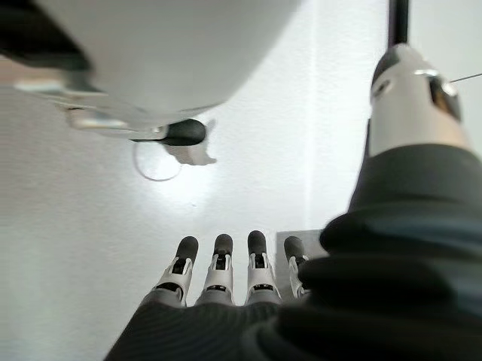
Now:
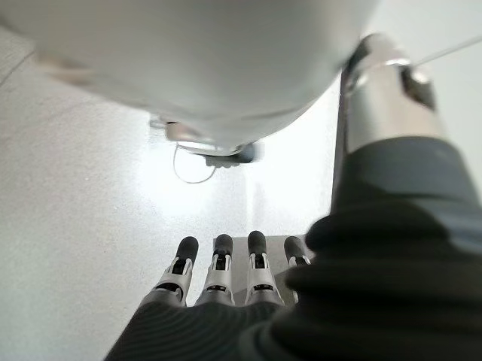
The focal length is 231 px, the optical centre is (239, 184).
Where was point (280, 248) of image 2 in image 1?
hidden
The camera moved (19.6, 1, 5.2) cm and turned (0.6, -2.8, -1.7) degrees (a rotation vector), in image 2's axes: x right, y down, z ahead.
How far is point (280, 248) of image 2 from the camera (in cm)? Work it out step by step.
Match in image 1: hidden, so can't triangulate
Depth ~ 61.4 cm
